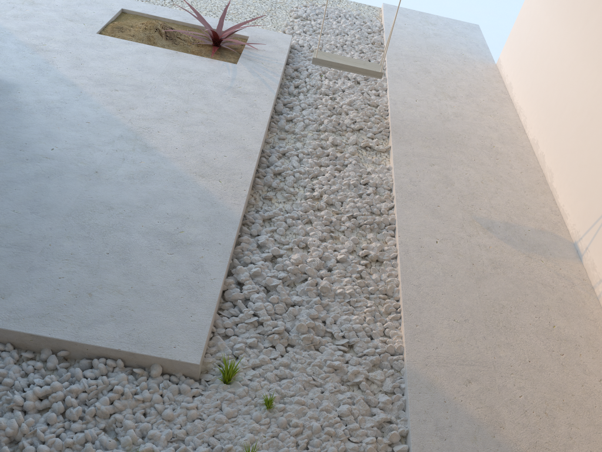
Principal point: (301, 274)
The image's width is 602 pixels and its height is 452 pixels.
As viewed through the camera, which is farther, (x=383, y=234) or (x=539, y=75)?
(x=539, y=75)

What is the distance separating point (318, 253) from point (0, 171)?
5.19ft

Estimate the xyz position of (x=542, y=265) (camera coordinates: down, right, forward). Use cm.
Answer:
(-5, 132, 285)

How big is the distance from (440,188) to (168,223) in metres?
1.70

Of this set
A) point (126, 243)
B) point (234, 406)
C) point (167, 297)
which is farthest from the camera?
point (126, 243)

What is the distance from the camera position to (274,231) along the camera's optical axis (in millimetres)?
2727

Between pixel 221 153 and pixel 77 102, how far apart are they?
0.93 meters

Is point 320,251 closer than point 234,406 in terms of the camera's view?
No

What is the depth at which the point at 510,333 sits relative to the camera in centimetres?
244

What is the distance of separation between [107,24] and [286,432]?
11.3ft

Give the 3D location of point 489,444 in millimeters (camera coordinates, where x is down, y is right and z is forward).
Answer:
(651, 724, 1994)

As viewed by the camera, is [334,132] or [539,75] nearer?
[334,132]

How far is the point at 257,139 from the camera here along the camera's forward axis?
3107 millimetres

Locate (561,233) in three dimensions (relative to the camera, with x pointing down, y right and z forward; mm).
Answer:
(-245, 1555, 3096)

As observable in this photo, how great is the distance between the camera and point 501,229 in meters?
3.02

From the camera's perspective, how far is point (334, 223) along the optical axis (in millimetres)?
2814

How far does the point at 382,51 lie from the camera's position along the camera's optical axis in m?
4.75

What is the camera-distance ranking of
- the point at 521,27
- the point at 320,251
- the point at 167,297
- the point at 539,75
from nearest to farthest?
the point at 167,297 → the point at 320,251 → the point at 539,75 → the point at 521,27

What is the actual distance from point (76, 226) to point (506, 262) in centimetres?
218

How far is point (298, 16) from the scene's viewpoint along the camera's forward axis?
497 cm

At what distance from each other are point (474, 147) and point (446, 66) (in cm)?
136

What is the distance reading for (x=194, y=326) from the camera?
206 cm

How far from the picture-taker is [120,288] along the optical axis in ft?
6.98
